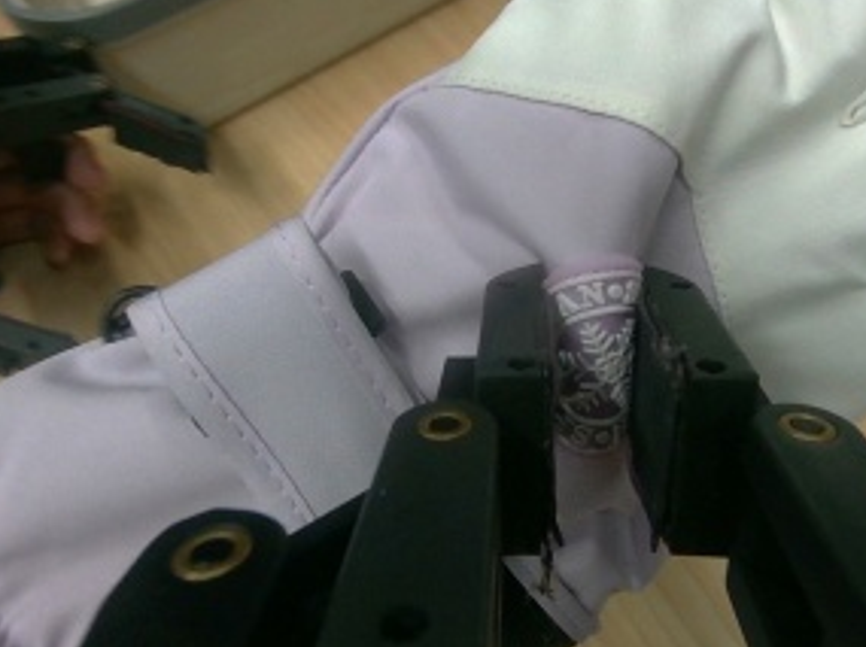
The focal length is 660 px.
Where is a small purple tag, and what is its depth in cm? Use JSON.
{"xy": [597, 296], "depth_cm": 10.7}
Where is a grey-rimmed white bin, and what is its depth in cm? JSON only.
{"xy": [211, 13], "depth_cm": 29.2}
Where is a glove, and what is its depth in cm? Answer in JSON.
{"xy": [721, 113], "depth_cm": 14.4}
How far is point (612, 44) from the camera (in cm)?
12.5
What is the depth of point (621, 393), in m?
0.105
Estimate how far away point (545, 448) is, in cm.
7.9
